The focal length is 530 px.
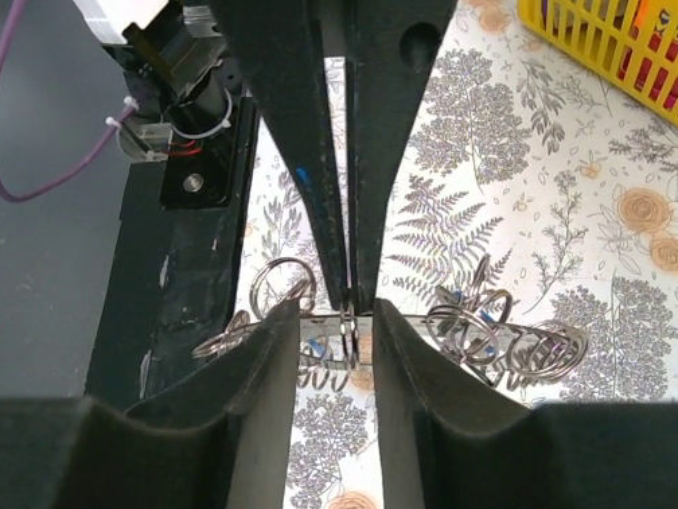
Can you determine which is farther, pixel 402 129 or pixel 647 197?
pixel 647 197

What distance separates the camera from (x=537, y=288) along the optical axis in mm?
412

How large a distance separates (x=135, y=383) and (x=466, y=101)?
386 mm

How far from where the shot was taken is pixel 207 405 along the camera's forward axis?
2.98 inches

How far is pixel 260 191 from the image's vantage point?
49.4cm

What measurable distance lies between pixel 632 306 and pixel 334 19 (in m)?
0.374

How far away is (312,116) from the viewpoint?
0.113 m

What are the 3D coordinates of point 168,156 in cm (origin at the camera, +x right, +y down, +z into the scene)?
(-17.0, -9.8, 52.5)

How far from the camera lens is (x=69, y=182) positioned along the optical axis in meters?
0.546

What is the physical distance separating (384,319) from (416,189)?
35.3 centimetres

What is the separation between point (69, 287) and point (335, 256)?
437mm

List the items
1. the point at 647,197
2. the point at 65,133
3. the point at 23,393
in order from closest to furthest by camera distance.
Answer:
the point at 647,197, the point at 23,393, the point at 65,133

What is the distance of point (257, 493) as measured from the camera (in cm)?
7.9

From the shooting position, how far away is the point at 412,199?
46.2 centimetres

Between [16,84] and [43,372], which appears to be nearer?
[43,372]

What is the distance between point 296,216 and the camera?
477mm

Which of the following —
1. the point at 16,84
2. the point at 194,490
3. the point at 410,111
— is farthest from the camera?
the point at 16,84

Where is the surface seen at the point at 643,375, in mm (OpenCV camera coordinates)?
(217, 85, 374)

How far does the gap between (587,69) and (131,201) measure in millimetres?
451

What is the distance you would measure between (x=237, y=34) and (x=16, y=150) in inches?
23.34

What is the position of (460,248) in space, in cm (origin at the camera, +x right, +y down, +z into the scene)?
(10.0, -0.5, 43.6)

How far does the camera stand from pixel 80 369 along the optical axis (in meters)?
0.459

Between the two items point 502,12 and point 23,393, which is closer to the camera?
point 23,393
